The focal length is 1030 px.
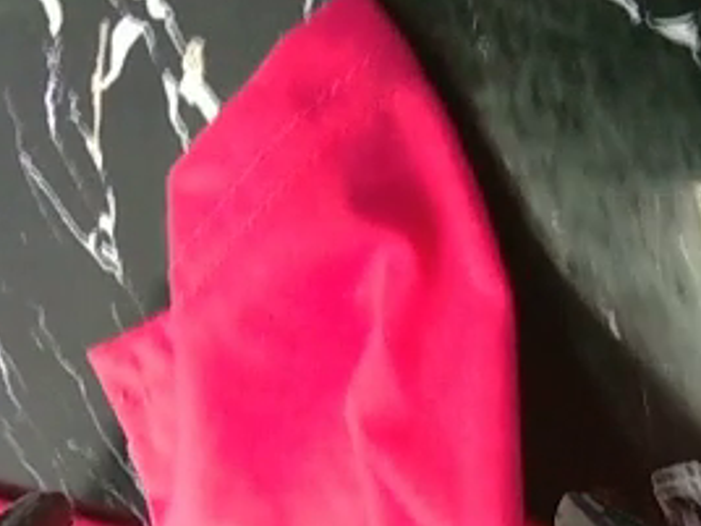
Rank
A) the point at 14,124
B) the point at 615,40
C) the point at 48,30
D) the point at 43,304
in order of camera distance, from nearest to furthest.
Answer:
1. the point at 615,40
2. the point at 48,30
3. the point at 14,124
4. the point at 43,304

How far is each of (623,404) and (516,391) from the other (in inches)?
0.73

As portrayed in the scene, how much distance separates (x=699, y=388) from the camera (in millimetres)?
163

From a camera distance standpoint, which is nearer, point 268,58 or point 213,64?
point 268,58

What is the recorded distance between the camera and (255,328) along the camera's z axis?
0.656 feet

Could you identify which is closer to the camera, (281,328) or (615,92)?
(615,92)

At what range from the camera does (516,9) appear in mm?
158

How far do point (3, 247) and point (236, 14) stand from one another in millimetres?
131

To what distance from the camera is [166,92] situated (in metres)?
0.216

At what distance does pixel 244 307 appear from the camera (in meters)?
0.198

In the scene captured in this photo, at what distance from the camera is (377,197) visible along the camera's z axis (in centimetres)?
17.5

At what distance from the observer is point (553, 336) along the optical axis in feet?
0.583

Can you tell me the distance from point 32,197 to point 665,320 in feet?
0.565

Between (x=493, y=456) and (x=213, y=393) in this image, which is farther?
(x=213, y=393)

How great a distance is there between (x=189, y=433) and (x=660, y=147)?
0.389 ft

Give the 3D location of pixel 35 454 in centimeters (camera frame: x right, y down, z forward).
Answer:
(-10.7, 6.4, 33.8)

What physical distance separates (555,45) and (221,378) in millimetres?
96

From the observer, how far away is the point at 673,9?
0.142 meters

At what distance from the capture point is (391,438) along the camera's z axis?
0.186 meters

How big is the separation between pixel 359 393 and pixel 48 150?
112 millimetres

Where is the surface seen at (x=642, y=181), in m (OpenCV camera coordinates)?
(0.043, -0.012, 0.155)

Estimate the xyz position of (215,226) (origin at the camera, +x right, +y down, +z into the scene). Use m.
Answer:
(-0.025, -0.007, 0.192)

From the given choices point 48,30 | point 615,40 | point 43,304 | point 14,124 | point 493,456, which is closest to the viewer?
point 615,40
